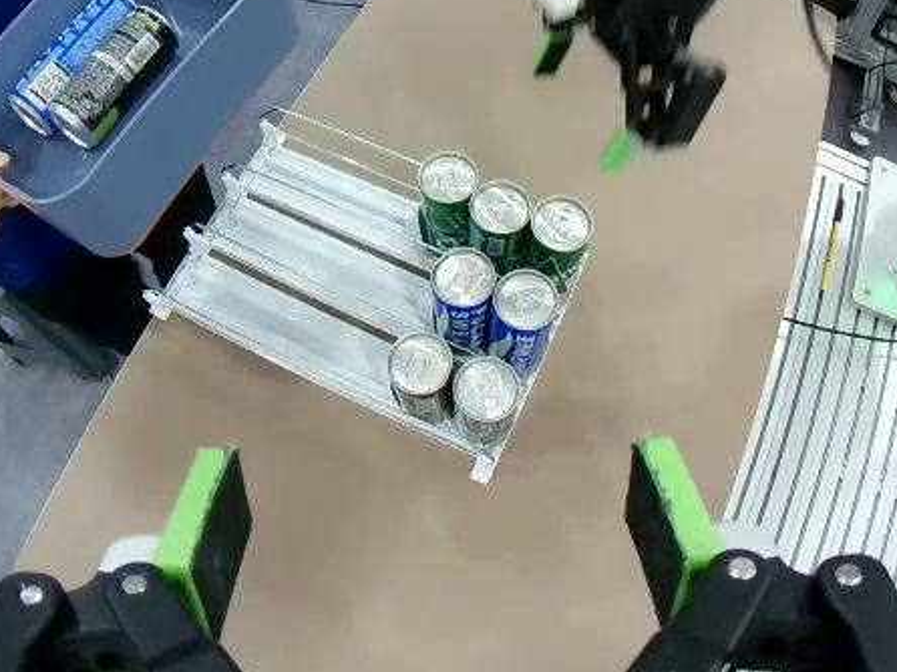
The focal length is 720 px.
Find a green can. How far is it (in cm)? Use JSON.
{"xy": [501, 206], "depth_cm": 59.9}
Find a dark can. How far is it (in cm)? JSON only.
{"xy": [99, 95], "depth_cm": 51.3}
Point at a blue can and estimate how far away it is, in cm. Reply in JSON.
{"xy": [111, 5], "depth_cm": 54.7}
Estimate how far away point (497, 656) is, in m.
0.558
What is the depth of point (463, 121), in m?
0.813
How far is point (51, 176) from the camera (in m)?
0.525
